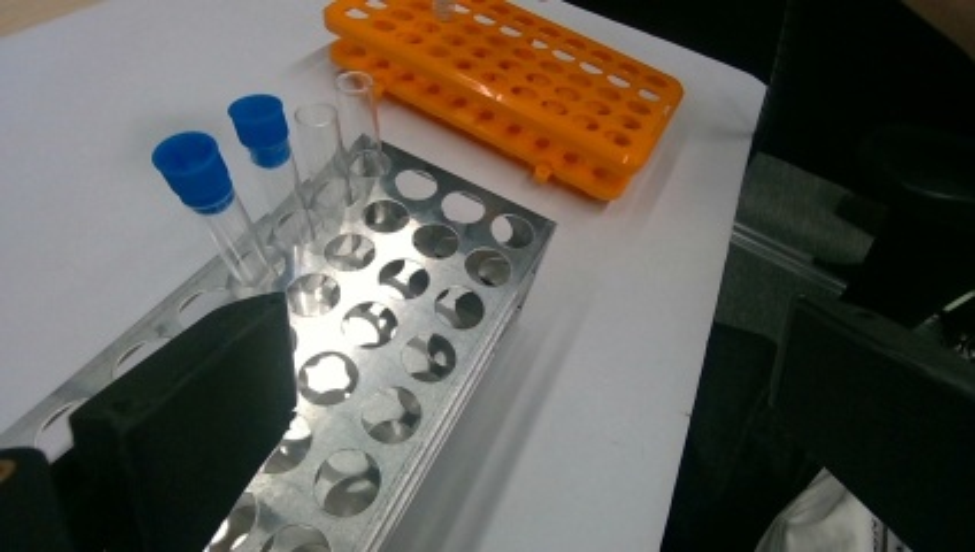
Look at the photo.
Question: What distance separates the blue cap at (187, 159) from the camera?
Answer: 13.4 cm

Question: How much jaw opening does the blue cap at (187, 159) require?
Answer: 1.5 cm

Question: What's the depth of the orange rack in this frame?
Answer: 32.7 cm

